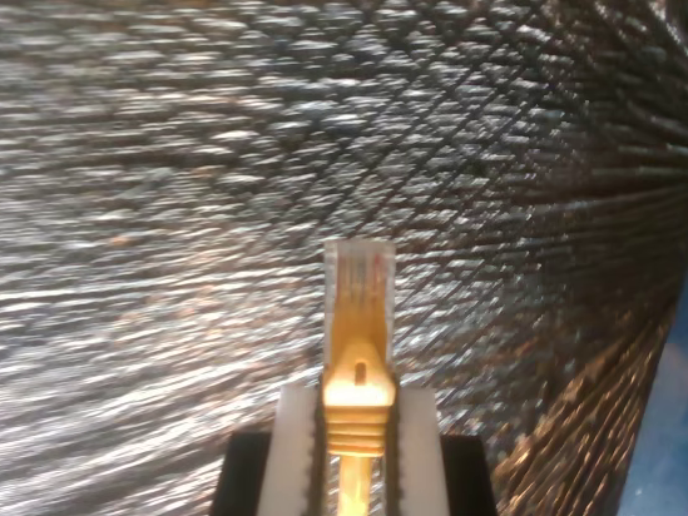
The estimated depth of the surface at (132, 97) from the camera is 6.6 in.
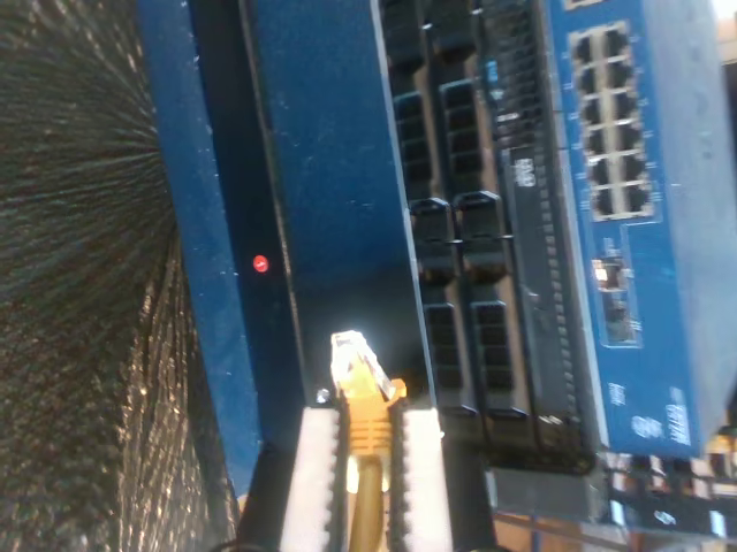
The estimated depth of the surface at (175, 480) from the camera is 13.5 in.
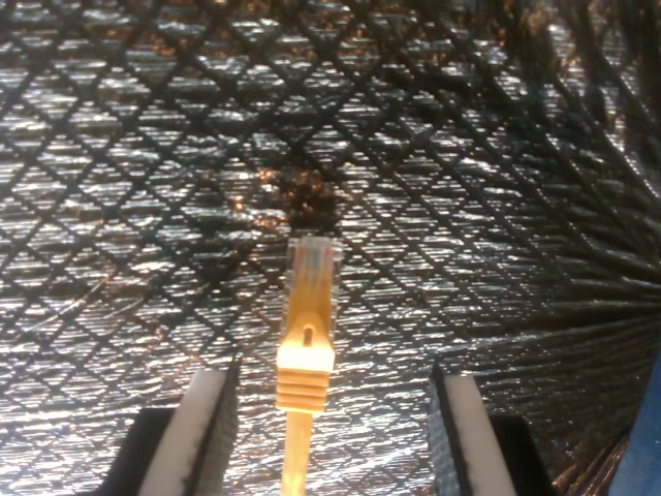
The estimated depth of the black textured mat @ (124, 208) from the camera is 5.0 in.
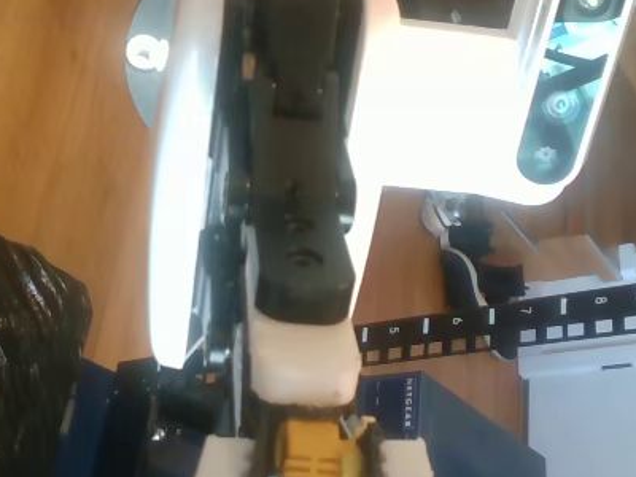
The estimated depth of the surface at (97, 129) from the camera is 80.3 in.
